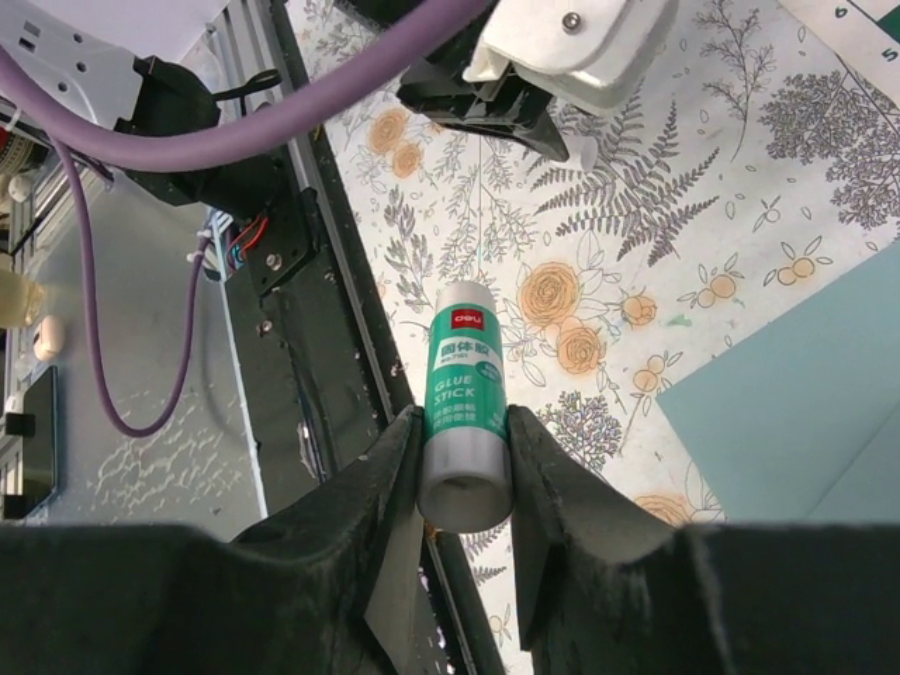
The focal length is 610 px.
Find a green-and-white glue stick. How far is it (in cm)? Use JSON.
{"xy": [466, 488], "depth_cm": 11.9}
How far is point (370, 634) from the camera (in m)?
0.07
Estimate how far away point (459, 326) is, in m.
0.15
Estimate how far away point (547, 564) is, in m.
0.08
